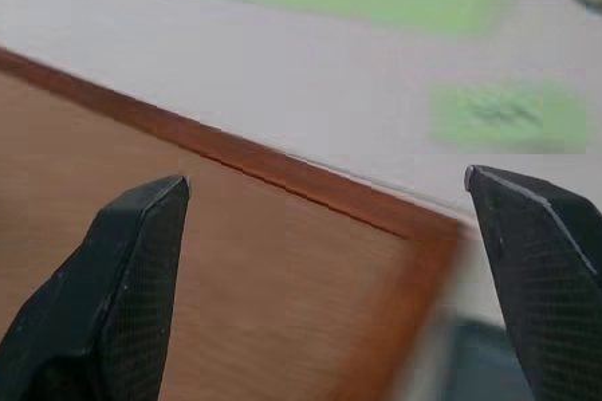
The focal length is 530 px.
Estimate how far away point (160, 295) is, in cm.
8.1
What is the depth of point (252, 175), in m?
0.239
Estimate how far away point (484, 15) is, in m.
0.360
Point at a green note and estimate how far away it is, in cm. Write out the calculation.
Pixel: (514, 118)
Edges: (432, 118), (585, 118)
Span in pixels = 585 − 432 = 153 px
Physical span ≈ 7.6 cm
Distance = focal length × physical span / span in pixels = 530 × 7.6 / 153 = 26.3 cm
